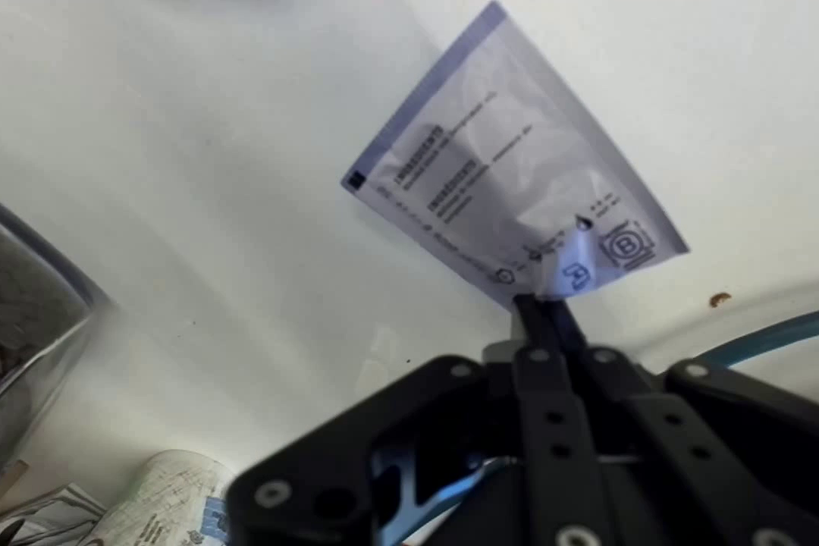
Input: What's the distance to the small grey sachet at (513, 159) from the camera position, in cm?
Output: 14.5
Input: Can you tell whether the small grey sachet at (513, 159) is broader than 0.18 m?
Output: no
